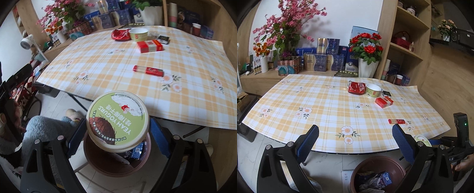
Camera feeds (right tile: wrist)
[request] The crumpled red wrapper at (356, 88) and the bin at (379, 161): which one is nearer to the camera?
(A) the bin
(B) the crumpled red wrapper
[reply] (A) the bin
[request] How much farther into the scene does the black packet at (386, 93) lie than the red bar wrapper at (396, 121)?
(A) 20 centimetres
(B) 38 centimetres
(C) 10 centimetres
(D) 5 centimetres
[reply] (A) 20 centimetres
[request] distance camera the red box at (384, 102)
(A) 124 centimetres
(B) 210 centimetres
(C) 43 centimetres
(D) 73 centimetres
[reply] (C) 43 centimetres
